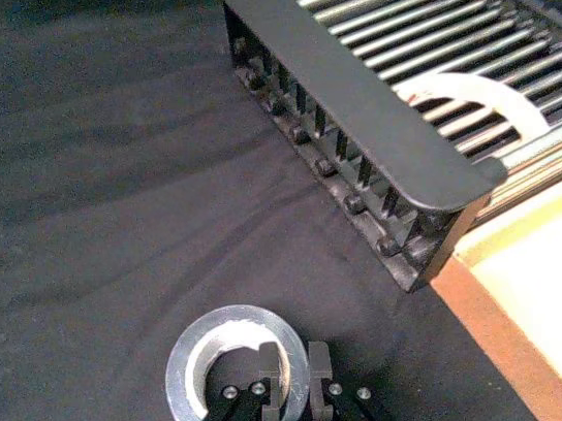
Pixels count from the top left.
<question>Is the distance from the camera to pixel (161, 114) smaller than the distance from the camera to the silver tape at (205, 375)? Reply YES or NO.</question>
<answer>NO</answer>
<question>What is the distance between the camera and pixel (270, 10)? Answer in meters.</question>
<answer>0.21 m</answer>
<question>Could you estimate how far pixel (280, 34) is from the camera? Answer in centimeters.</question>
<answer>20 cm</answer>
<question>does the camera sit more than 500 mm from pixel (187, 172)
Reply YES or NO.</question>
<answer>NO</answer>
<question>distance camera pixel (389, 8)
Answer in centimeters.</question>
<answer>34 cm</answer>
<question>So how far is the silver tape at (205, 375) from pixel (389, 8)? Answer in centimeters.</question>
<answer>31 cm</answer>
